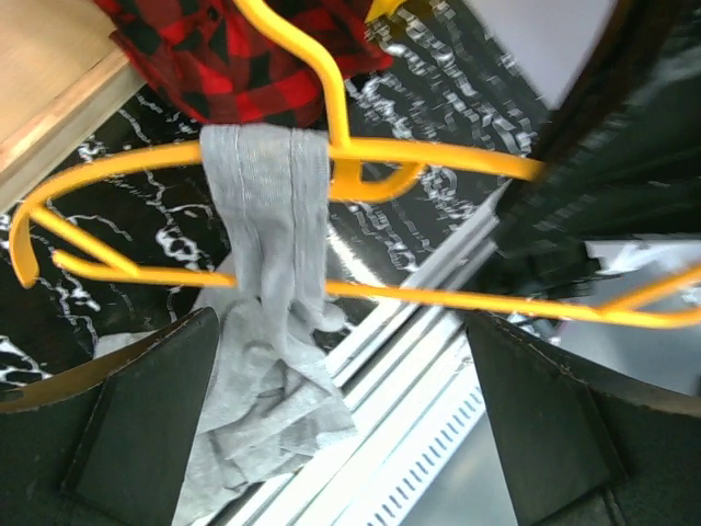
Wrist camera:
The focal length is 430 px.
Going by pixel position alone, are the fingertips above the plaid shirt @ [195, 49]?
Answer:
No.
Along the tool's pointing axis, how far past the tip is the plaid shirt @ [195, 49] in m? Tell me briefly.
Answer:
About 0.350 meters along the axis.
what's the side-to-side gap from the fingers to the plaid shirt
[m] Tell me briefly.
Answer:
Estimate: 0.155 meters to the left.
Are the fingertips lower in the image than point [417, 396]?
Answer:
No.
